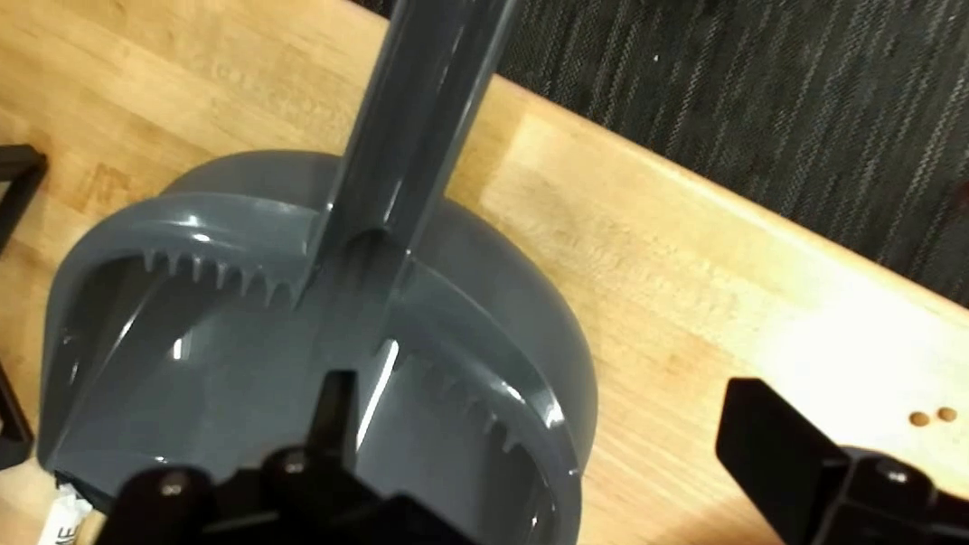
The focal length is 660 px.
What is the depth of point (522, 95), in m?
0.256
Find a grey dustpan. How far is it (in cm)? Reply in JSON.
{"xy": [300, 267], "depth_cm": 20.1}
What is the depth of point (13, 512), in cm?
34.4
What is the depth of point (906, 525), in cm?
9.5
